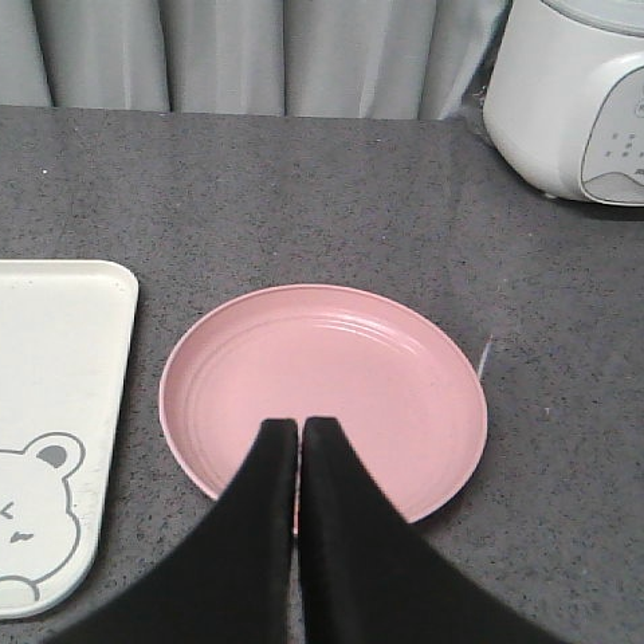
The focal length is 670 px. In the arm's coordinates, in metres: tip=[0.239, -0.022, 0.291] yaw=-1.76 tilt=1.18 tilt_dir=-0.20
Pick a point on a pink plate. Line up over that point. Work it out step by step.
Pink plate: pixel (329, 362)
Where the gripper would land: below the image
Offset right in the image ≈ 0.032 m
Offset up in the image ≈ 0.233 m
Image right, in the arm's axes = (cos(yaw), sin(yaw)) = (cos(-1.76), sin(-1.76)) = (-0.188, -0.982)
Image up, in the arm's axes = (-sin(yaw), cos(yaw)) = (0.982, -0.188)
Move = offset right × image right + offset up × image up = 0.032 × (-0.188, -0.982) + 0.233 × (0.982, -0.188) = (0.223, -0.075) m
New position = tip + move = (0.239, -0.022) + (0.223, -0.075) = (0.462, -0.097) m
Distance to move = √(0.223² + (-0.075)²) = 0.235 m
Lined up before the move (within 0.02 m)? 0.235 ≥ 0.02, so no
